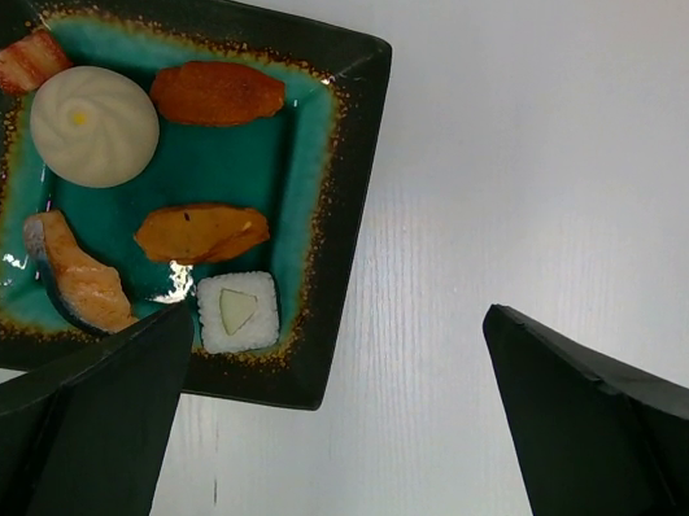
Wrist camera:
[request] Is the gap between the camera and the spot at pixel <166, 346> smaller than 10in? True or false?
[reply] True.
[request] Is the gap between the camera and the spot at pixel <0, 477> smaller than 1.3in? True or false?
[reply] False.
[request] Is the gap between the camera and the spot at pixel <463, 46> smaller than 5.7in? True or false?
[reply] False.
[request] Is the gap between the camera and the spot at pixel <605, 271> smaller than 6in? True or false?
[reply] False.
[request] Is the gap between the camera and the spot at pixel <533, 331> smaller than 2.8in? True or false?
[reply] False.
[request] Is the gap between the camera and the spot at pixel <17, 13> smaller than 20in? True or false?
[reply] True.
